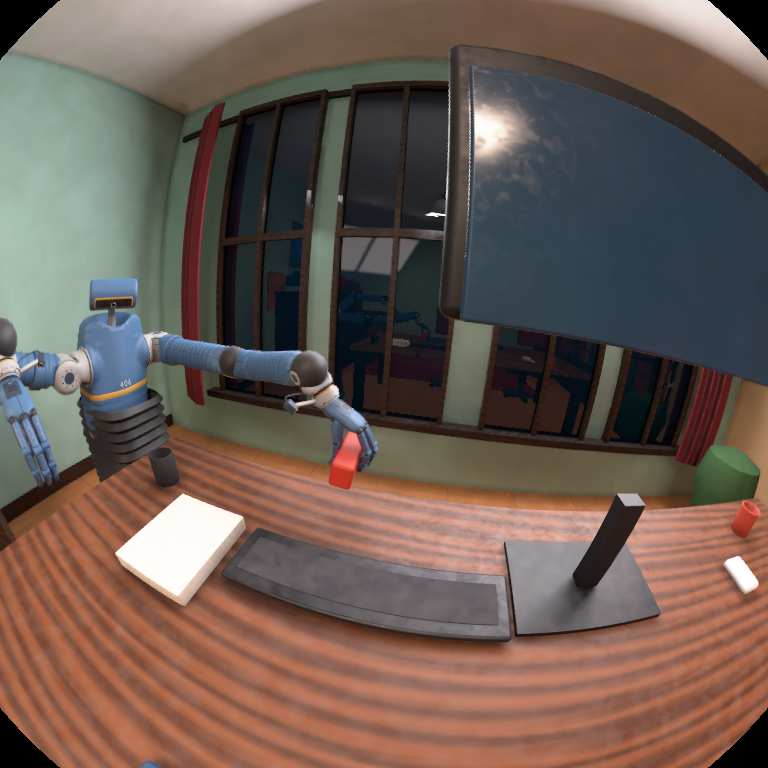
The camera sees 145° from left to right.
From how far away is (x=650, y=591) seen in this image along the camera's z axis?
373 millimetres

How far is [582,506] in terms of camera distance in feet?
5.889

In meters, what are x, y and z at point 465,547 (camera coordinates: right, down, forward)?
(0.189, 0.378, 0.614)

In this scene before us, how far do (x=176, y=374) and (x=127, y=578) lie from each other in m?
2.525

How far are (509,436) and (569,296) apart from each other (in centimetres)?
159.6

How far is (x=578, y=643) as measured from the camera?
0.326 m

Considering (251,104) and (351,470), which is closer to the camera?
(351,470)

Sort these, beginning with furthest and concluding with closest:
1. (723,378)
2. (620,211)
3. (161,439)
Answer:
(723,378) > (161,439) > (620,211)

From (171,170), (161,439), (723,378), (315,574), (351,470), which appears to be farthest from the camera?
(171,170)

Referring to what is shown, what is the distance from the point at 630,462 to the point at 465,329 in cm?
171.7

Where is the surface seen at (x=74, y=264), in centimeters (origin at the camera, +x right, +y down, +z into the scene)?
(-224.9, -86.9, 124.2)

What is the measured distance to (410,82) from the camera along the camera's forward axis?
50.57 inches

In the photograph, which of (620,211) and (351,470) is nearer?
(620,211)

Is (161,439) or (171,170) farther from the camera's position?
(171,170)

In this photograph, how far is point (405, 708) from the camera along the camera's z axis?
0.258 metres

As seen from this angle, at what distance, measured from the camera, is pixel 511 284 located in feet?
1.144

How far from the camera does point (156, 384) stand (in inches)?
91.42

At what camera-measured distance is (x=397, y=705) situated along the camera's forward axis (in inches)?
10.35

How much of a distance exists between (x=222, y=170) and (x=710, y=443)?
14.415 ft

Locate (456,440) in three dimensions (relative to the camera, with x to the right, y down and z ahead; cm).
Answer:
(49.5, 38.6, 200.6)

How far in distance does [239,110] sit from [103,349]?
234.8 centimetres

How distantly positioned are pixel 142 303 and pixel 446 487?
297.3cm

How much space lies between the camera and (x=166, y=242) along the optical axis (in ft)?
6.754
